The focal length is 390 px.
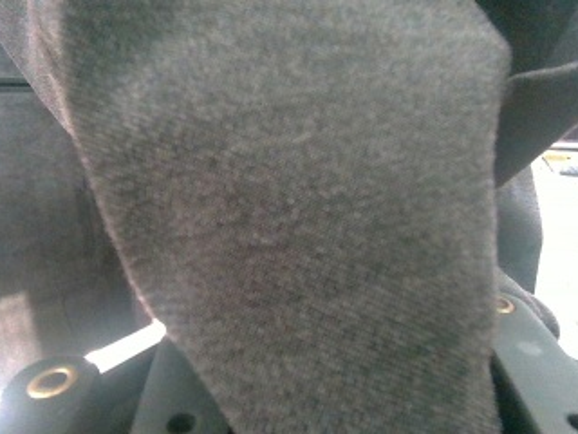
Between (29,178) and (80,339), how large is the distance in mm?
544

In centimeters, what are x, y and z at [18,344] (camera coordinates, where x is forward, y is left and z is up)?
(115.5, 79.8, -37.7)

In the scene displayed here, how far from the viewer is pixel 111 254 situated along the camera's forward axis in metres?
1.311

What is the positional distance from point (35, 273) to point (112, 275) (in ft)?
0.763

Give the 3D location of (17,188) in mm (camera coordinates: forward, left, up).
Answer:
(1088, 757, 78)

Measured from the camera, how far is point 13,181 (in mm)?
1081

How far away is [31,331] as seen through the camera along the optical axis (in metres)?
1.176

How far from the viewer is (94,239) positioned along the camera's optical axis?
1262 millimetres

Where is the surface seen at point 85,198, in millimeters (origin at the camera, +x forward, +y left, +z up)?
(1221, 633, 59)

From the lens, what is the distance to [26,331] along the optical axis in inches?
45.89

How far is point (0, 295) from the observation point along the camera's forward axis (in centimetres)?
110.5

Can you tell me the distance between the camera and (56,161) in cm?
114.8

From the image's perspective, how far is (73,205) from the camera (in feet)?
3.931

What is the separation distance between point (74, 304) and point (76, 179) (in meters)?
0.400

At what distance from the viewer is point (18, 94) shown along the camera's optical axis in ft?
3.461

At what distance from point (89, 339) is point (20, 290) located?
0.933 ft
